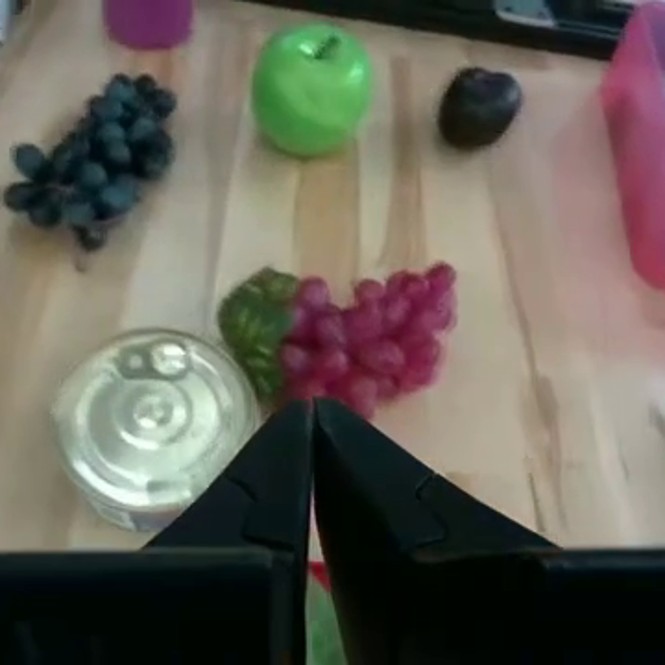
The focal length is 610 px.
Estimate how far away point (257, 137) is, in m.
0.43
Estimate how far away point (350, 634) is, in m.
0.08
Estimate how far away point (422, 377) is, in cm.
29.0
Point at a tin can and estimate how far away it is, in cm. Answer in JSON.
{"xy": [154, 412], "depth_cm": 26.2}
